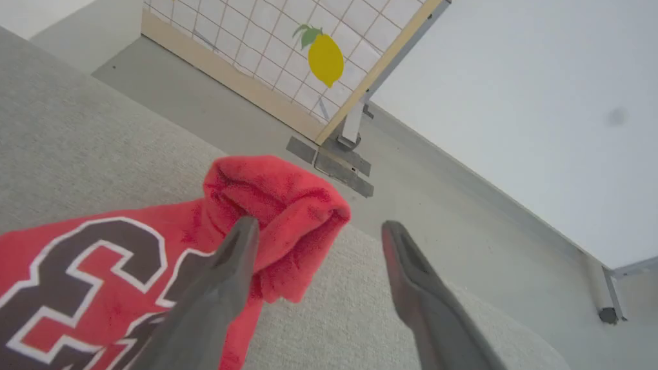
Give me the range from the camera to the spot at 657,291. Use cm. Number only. 140.3
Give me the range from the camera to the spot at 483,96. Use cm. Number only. 74.1
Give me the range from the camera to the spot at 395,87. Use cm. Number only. 77.4
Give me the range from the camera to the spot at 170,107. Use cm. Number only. 57.0
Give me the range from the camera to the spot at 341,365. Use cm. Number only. 18.1
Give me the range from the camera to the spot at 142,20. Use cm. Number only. 59.5
